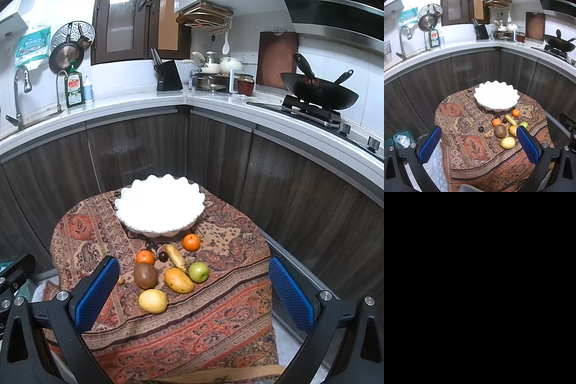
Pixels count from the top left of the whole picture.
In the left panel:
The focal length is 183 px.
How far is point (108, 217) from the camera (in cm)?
57.8
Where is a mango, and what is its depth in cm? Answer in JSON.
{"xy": [179, 279], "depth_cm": 38.6}
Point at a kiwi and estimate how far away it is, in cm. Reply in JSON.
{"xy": [145, 275], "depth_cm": 37.8}
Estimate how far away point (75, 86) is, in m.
0.714
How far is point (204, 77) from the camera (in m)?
1.051
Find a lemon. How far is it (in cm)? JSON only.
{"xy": [153, 301], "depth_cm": 32.8}
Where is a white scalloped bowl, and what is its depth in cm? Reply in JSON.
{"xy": [125, 204], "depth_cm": 57.6}
